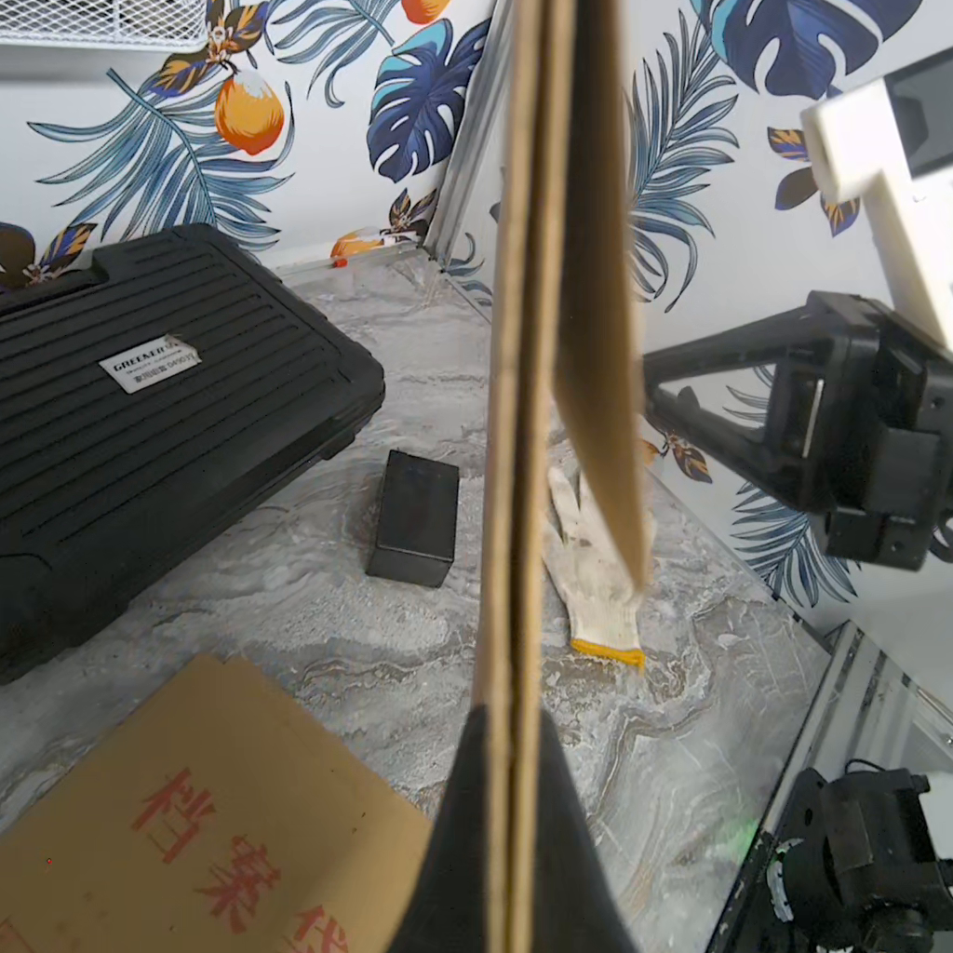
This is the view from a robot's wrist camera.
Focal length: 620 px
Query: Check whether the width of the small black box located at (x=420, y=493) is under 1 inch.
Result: no
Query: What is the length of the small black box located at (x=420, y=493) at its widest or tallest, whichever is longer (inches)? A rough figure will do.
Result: 4
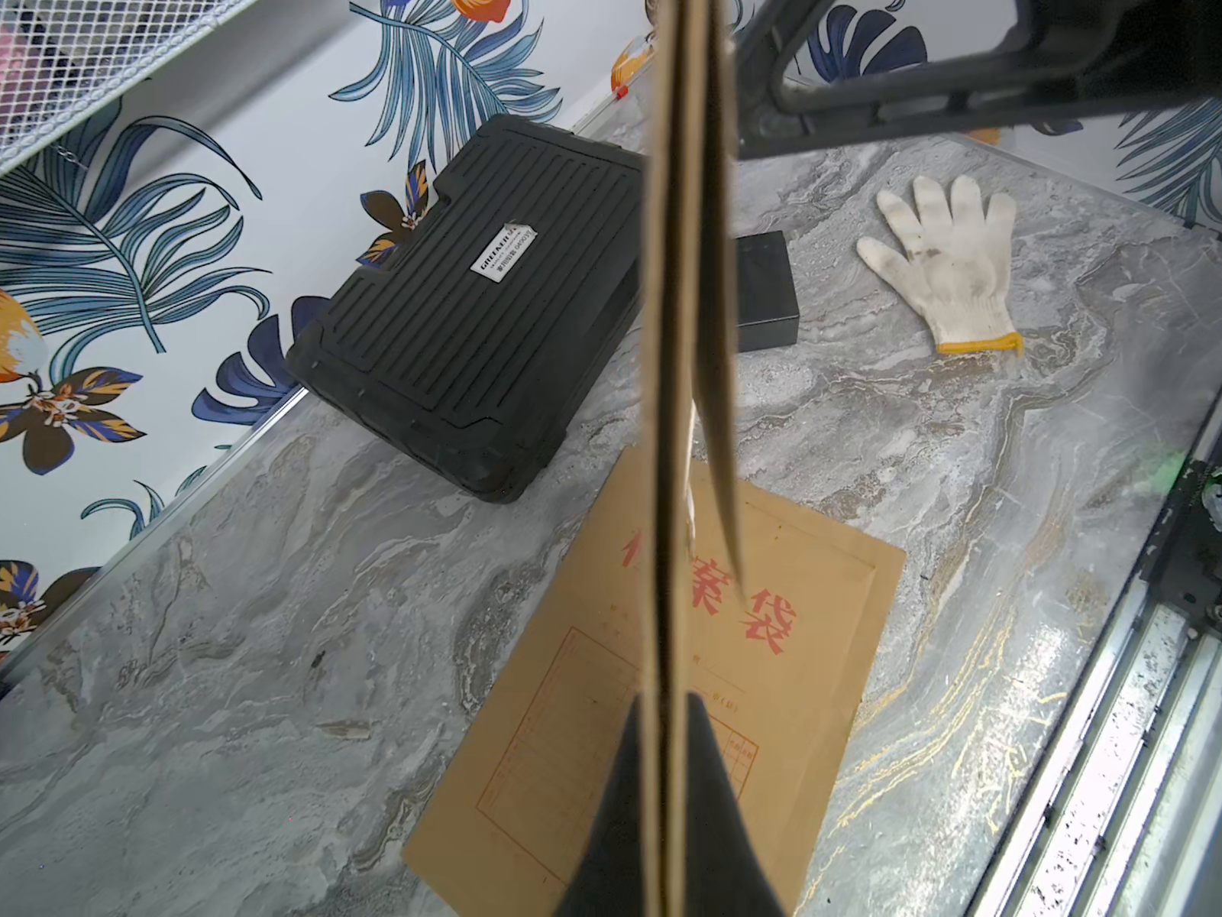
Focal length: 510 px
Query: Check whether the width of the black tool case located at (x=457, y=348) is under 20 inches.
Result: yes
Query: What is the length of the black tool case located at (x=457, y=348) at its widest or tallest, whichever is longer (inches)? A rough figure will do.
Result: 14
